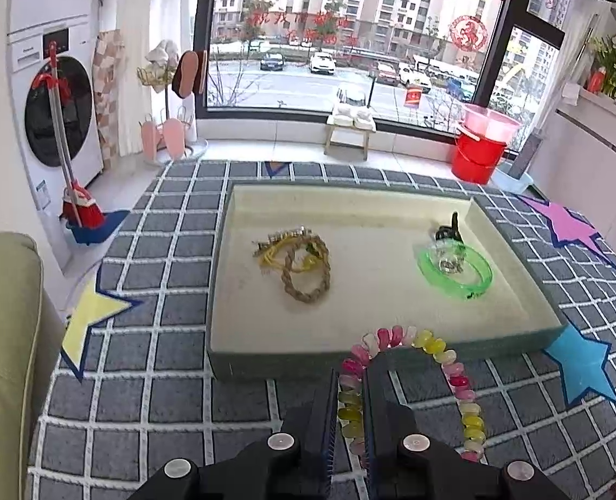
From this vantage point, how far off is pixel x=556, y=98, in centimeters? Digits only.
156.2
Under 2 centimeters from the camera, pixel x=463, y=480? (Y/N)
N.
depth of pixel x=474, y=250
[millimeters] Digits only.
316
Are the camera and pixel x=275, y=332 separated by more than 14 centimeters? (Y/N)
Y.
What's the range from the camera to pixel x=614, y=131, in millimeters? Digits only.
1144
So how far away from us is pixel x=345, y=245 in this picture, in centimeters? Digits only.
32.3
